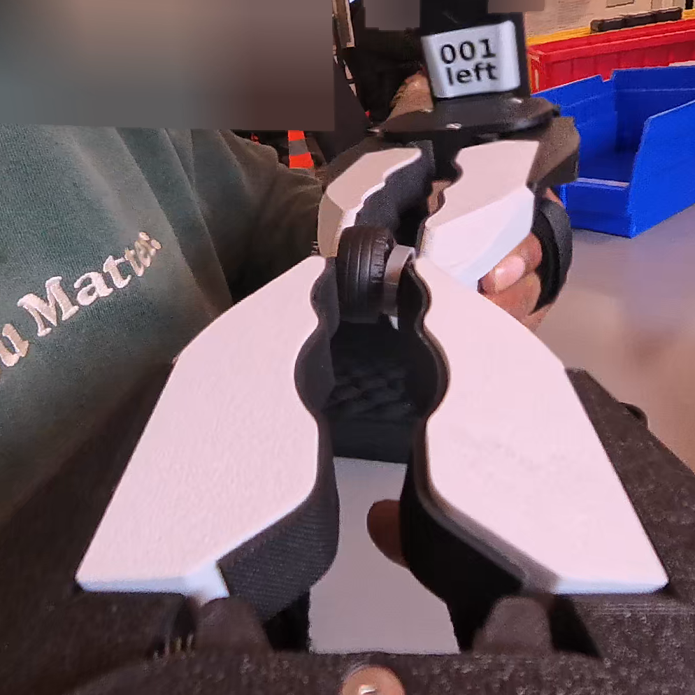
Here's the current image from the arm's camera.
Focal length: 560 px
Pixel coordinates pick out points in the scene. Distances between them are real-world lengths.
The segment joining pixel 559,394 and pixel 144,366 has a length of 20.9 centimeters.
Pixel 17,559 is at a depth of 6.9 centimeters.
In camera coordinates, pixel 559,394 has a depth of 8.8 centimeters.
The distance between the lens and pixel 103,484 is 7.7 centimeters.
